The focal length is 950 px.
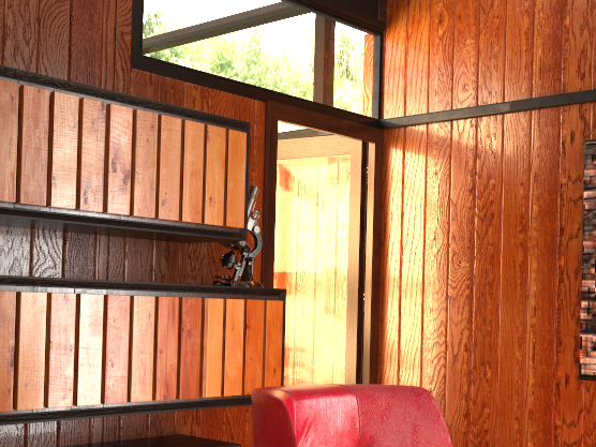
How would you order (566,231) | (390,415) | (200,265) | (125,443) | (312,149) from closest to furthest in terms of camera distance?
1. (390,415)
2. (125,443)
3. (200,265)
4. (566,231)
5. (312,149)

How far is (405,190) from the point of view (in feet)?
13.5

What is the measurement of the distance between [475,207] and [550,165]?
0.35 metres

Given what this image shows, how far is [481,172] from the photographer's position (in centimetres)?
387

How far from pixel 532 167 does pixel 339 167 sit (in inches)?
35.4

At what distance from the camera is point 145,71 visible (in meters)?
3.22

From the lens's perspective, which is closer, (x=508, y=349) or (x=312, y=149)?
(x=508, y=349)

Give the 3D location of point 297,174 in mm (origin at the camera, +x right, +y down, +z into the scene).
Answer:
(-3, -223, 4373)

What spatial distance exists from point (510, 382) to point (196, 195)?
1540 millimetres

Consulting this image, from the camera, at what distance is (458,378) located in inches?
152

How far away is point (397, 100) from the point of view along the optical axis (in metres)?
4.17

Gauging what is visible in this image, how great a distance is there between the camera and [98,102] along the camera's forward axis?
267 cm

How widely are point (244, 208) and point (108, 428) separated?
0.84 metres

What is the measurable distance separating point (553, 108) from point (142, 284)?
1799 millimetres

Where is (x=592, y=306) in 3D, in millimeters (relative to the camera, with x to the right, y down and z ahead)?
(1060, 299, 3454)

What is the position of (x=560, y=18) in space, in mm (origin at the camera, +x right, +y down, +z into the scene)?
(992, -772, 3705)

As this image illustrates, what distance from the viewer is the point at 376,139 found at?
4166 mm

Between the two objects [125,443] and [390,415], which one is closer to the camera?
[390,415]

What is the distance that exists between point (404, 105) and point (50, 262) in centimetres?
185

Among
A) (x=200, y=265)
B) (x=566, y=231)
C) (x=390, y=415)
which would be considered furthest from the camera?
(x=566, y=231)

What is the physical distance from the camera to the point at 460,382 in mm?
3840

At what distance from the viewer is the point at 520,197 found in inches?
147

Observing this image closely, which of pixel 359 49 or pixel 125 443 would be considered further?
pixel 359 49
